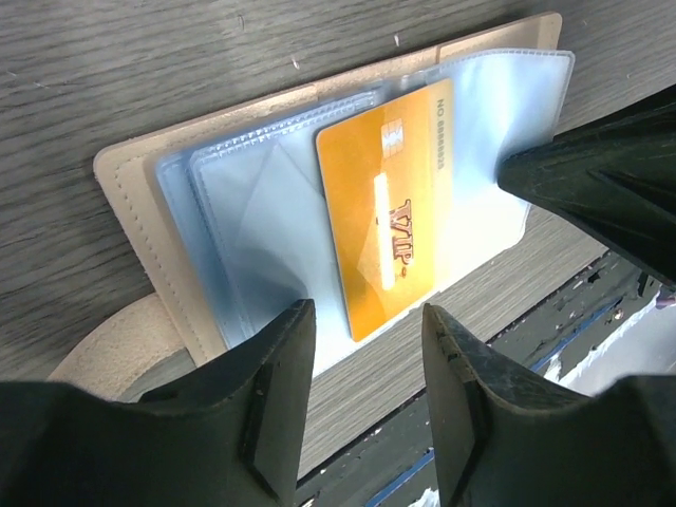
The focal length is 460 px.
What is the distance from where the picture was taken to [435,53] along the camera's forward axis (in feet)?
0.465

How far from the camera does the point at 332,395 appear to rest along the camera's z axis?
19.7 cm

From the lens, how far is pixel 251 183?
12.7 cm

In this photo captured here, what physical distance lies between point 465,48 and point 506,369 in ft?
0.352

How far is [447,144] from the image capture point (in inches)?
6.14

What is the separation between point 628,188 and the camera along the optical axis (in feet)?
0.484

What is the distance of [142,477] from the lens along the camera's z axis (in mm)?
48

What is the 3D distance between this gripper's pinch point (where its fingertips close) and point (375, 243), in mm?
24

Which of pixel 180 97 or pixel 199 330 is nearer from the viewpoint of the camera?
pixel 180 97

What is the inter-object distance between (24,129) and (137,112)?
0.022 meters

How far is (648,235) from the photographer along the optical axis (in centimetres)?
15.8

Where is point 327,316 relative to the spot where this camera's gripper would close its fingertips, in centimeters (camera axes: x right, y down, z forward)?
(-1.2, 0.4, 1.6)

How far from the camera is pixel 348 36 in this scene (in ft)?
0.416

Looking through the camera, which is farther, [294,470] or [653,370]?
[653,370]

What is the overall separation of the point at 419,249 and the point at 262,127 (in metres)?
0.079

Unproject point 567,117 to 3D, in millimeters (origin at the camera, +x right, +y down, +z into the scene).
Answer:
(107, -63, 203)

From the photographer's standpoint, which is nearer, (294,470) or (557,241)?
(294,470)

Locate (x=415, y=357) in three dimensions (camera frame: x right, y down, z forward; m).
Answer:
(0.038, 0.051, 0.221)

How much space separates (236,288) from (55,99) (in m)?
0.066

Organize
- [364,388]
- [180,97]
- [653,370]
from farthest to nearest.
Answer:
1. [653,370]
2. [364,388]
3. [180,97]

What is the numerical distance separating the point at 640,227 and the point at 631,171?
25mm

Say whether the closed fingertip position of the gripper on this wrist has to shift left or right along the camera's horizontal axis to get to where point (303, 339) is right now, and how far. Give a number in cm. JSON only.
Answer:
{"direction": "left", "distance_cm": 1.8}

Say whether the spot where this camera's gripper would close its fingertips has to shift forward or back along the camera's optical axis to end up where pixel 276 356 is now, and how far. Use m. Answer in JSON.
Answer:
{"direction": "back", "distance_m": 0.052}

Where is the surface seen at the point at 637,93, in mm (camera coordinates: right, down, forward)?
(159, -85, 229)

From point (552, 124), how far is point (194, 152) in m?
0.148

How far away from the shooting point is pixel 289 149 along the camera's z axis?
128mm

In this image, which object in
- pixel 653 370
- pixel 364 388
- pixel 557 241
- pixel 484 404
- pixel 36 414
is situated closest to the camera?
pixel 36 414
